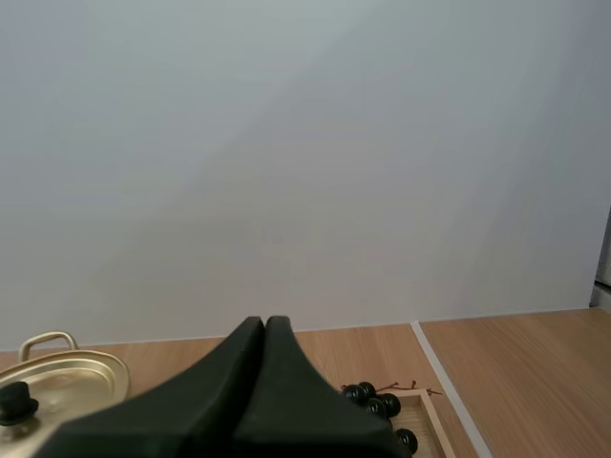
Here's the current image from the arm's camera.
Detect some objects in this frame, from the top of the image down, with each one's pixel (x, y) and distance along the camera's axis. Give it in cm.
1. black round bead: [369, 390], 34.1 cm
2. black round bead: [355, 393], 31.5 cm
3. gold pot lid: [38, 395], 33.1 cm
4. black round bead: [392, 405], 33.0 cm
5. black round bead: [374, 405], 30.2 cm
6. wooden tray: [418, 414], 36.4 cm
7. black round bead: [406, 436], 29.6 cm

